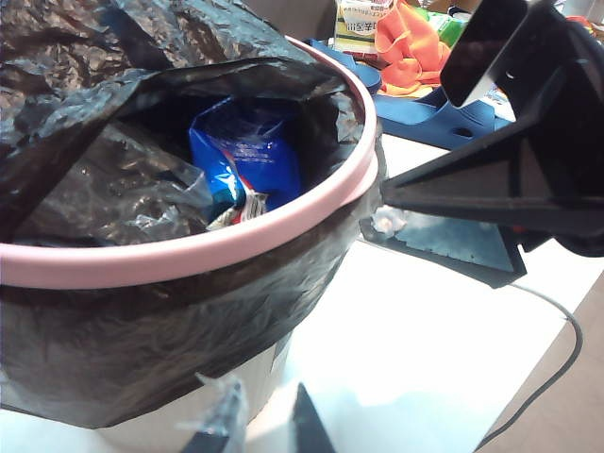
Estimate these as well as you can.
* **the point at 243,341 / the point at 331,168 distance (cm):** 10.4
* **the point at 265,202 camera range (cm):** 23.7
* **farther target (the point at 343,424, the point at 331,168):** point at 343,424
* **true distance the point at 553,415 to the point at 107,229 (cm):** 144.4
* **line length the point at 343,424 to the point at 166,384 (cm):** 21.1
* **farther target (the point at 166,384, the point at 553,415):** point at 553,415
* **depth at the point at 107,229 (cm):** 16.1
